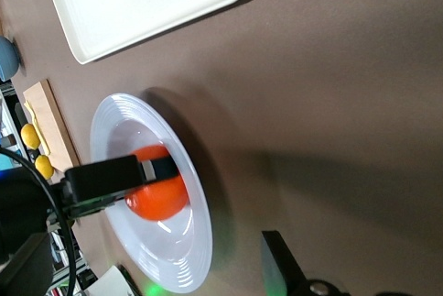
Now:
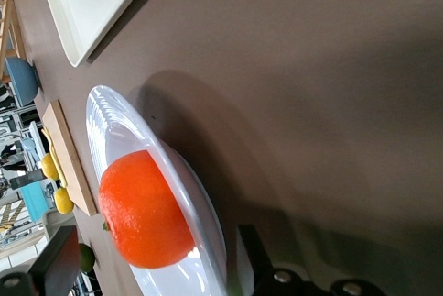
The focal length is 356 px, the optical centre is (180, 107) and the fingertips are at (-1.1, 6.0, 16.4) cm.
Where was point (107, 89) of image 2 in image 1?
[131, 98]
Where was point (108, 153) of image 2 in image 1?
[114, 137]
